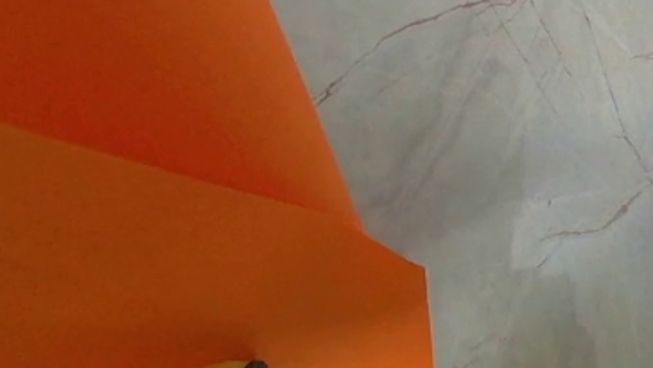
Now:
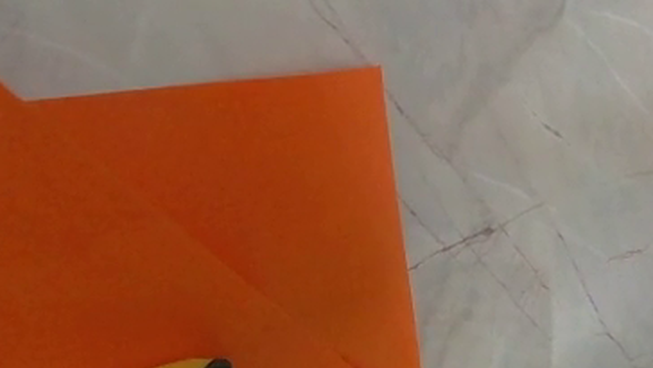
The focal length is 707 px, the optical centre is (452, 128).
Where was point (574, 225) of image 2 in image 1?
[602, 10]
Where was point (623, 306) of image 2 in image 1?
[643, 111]
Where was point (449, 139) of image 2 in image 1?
out of view
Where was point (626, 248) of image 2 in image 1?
[652, 49]
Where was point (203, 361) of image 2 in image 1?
on the gripper
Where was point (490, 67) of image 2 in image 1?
out of view
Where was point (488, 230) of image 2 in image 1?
out of view
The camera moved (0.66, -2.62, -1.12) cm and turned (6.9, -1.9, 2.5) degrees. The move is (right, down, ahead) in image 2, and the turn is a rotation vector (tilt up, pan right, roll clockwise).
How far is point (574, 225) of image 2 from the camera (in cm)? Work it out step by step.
In image 1: (602, 10)
Lens distortion: small
Without the rotation = (602, 10) rotated by (-6.9, 1.9, -2.5) degrees = (621, 89)
Parallax in y = 89 − 225 = -136 px
Pixels from centre = 89 − 128 = -39 px
Depth = (focal length × move down − pixels from centre × move ahead) / parallax = (707 × (-2.62) − (-39) × (-1.12)) / (-136) = (-1852.34 − 43.68) / (-136) = -1896.02 / (-136) = 13.9 cm
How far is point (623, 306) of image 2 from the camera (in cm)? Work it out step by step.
In image 1: (643, 111)
Lens distortion: small
Without the rotation = (643, 111) rotated by (-6.9, 1.9, -2.5) degrees = (670, 188)
Parallax in y = 188 − 306 = -118 px
Pixels from centre = 188 − 128 = 60 px
Depth = (focal length × move down − pixels from centre × move ahead) / parallax = (707 × (-2.62) − 60 × (-1.12)) / (-118) = (-1852.34 − (-67.2)) / (-118) = -1785.14 / (-118) = 15.1 cm
